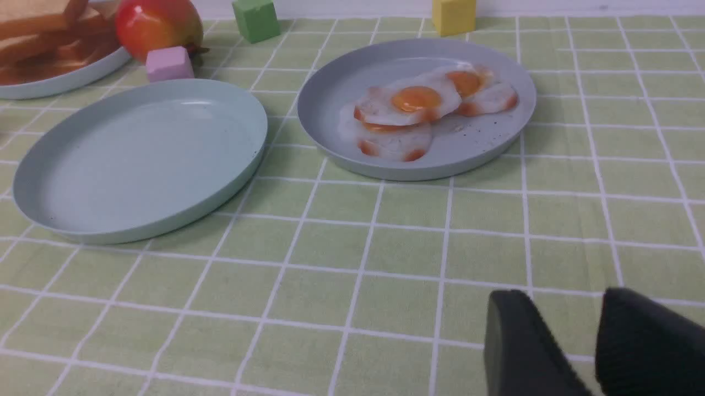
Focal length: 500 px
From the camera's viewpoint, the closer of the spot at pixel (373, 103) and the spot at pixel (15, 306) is the spot at pixel (15, 306).
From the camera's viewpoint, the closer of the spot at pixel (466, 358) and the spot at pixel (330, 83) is the spot at pixel (466, 358).
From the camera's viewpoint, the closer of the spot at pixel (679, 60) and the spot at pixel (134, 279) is the spot at pixel (134, 279).
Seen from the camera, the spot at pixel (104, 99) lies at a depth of 432 mm.
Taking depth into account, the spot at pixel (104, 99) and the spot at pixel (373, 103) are 235 mm apart.
